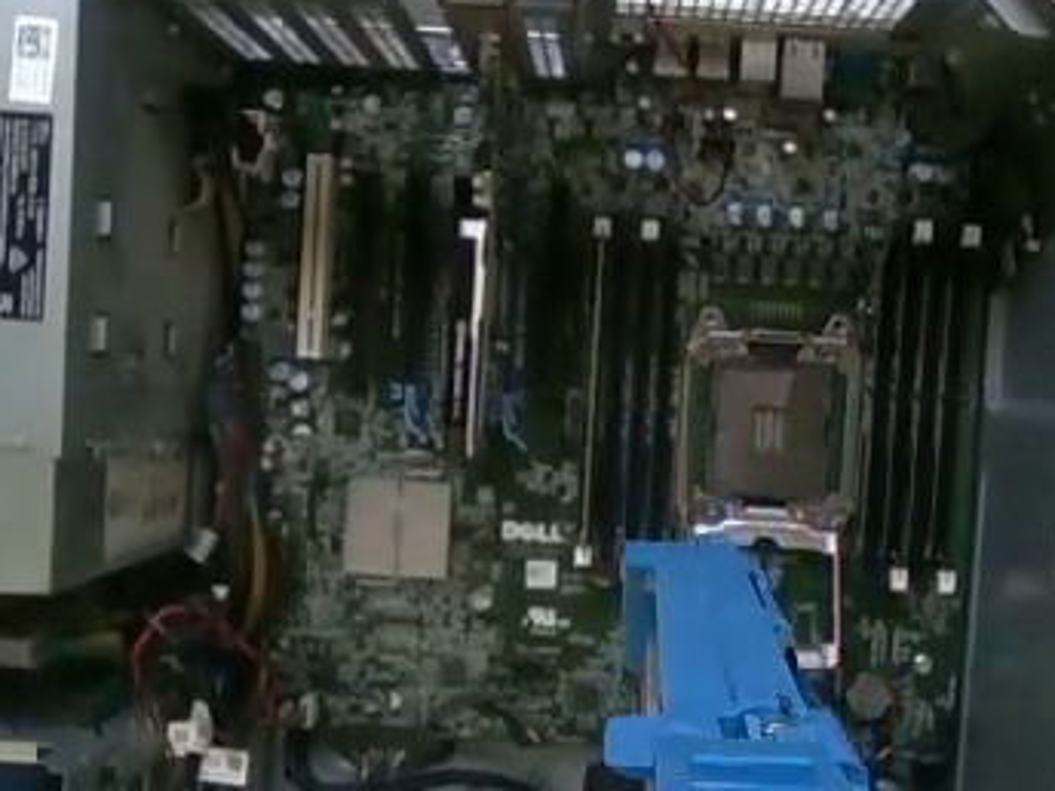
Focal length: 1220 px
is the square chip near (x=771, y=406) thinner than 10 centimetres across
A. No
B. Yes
B.
